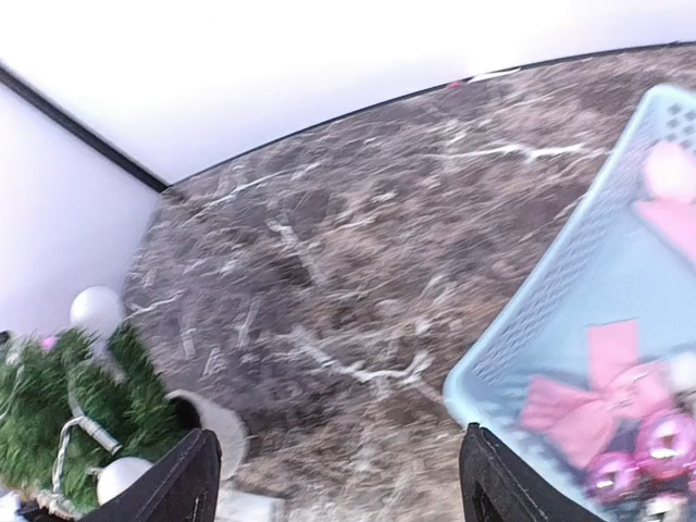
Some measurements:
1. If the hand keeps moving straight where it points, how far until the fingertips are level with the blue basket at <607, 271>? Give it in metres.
0.157
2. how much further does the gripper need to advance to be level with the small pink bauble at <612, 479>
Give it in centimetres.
2.8
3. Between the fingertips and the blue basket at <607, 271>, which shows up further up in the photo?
the blue basket at <607, 271>
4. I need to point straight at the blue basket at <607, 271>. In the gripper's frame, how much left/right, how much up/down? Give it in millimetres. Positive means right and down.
[215, 25]
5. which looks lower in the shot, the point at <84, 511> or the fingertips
the point at <84, 511>
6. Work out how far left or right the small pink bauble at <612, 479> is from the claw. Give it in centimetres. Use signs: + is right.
17.5
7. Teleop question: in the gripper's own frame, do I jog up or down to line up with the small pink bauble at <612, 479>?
down
